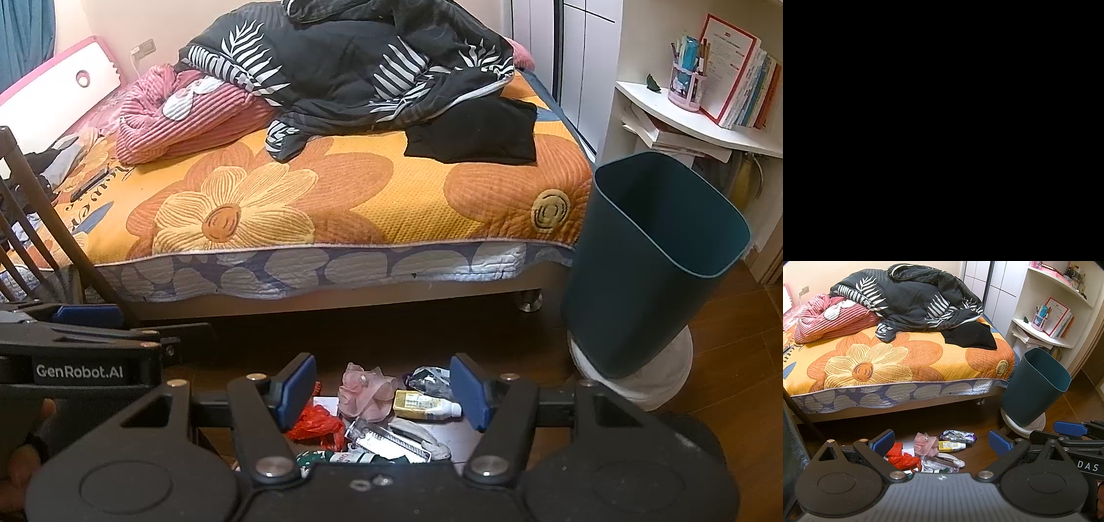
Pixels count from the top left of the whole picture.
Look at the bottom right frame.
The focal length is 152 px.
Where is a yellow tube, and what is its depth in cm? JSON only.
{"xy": [951, 445], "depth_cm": 68.6}
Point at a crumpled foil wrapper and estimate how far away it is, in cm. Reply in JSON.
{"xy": [958, 435], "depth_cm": 72.8}
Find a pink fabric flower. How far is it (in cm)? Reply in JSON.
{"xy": [926, 444], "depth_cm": 64.7}
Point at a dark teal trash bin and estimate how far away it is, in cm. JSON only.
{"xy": [1035, 389], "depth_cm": 48.8}
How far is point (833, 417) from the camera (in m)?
0.53
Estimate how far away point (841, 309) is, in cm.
48.0
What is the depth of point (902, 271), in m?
0.51
